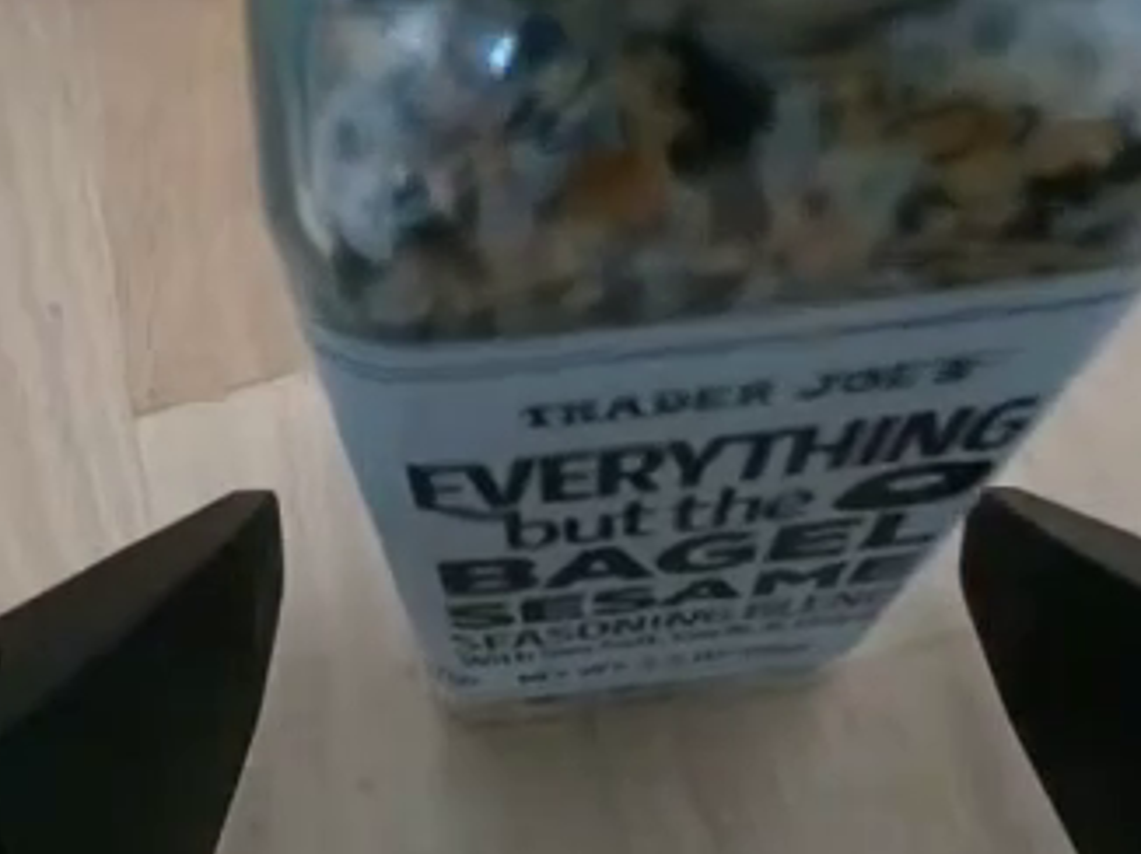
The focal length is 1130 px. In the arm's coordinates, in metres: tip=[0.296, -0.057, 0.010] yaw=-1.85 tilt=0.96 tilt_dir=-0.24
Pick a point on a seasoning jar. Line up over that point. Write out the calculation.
Seasoning jar: pixel (733, 229)
Going straight down, the gripper lands at: (616, 577)
Offset right in the image ≈ 0.003 m
Offset up in the image ≈ -0.014 m, after correcting for the viewing angle (in raw pixels, the point is above the landing spot)
Image right, in the arm's axes = (cos(yaw), sin(yaw)) = (cos(-1.85), sin(-1.85)) = (-0.276, -0.961)
Image up, in the arm's axes = (-sin(yaw), cos(yaw)) = (0.961, -0.276)
Move = offset right × image right + offset up × image up = 0.003 × (-0.276, -0.961) + (-0.014) × (0.961, -0.276) = (-0.014, 0.001) m
Goal = tip + move = (0.296, -0.057) + (-0.014, 0.001) = (0.282, -0.056) m
Length of the move = √((-0.014)² + 0.001²) = 0.014 m
Lined up already (within 0.02 m)? 0.014 < 0.02, so yes
